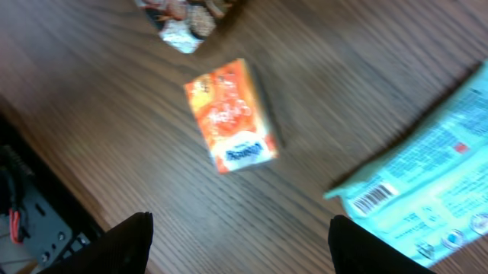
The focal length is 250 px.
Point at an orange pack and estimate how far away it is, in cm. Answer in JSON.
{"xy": [226, 106], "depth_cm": 17.8}
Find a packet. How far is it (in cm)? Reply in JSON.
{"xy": [414, 196], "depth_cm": 15.7}
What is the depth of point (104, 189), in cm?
26.1
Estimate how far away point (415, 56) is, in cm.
16.2
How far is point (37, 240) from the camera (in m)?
0.264
